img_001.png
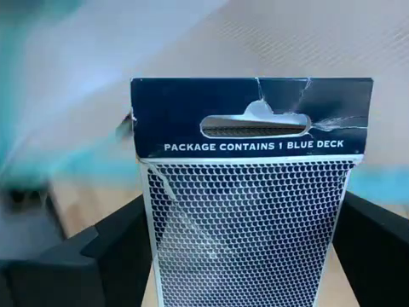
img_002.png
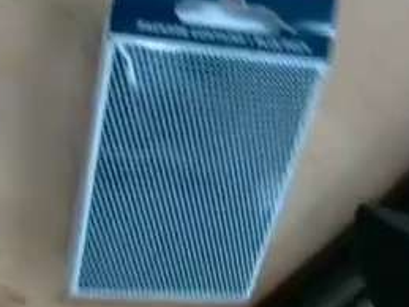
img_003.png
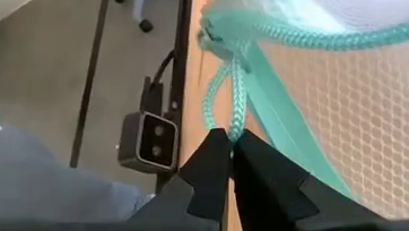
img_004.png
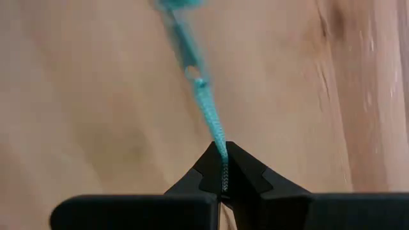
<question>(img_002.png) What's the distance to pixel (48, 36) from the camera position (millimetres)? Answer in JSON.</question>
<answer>{"result_mm": 146}</answer>
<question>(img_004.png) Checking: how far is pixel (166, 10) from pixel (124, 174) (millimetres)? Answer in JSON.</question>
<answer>{"result_mm": 110}</answer>
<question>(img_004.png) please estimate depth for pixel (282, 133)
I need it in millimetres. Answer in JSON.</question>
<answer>{"result_mm": 140}</answer>
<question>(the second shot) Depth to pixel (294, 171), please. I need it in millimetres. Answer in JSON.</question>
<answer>{"result_mm": 193}</answer>
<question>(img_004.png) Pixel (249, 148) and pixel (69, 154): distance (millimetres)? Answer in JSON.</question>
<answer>{"result_mm": 121}</answer>
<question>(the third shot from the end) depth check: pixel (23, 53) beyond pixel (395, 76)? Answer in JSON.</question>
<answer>{"result": false}</answer>
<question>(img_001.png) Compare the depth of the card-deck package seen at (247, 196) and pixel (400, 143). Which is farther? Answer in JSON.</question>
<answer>{"result": "pixel (400, 143)"}</answer>
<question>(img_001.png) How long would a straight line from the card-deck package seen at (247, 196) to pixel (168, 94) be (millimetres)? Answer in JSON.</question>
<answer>{"result_mm": 37}</answer>
